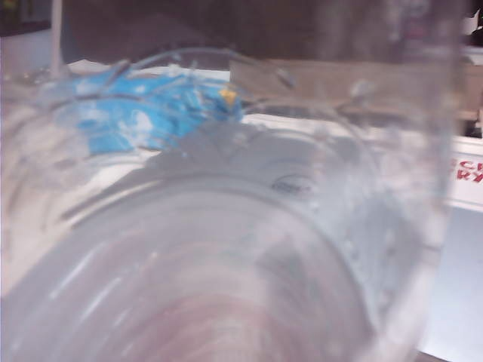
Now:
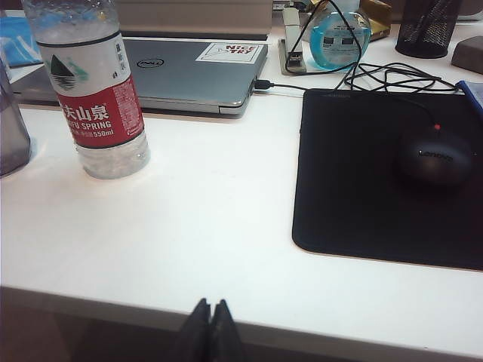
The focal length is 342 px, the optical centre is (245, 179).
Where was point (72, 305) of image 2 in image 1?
out of view
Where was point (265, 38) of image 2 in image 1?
[476, 133]
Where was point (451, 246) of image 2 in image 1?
out of view
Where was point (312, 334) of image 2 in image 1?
out of view
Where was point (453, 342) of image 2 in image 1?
out of view
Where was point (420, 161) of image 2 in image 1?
out of view
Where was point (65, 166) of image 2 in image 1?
out of view
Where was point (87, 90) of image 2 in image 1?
out of view
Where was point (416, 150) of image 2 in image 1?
out of view
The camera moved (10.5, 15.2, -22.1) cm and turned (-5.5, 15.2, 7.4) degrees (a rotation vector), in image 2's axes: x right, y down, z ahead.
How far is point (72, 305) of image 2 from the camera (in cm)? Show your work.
In image 1: out of view, so can't triangulate
Depth ≈ 23.2 cm
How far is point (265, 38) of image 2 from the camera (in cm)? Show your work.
In image 1: (476, 133)
Lens distortion: small
Without the rotation = (476, 133) rotated by (5.5, -15.2, -7.4) degrees = (356, 86)
Shift in x = 356 - 265 = 91 px
Pixels from centre = 356 - 245 = 111 px
Depth = (focal length * move right - pixels from centre * move ahead) / shift = (342 * 10.5 - 111 * (-22.1)) / 91 = (3591 - (-2453.1)) / 91 = 6044.1 / 91 = 66.4 cm
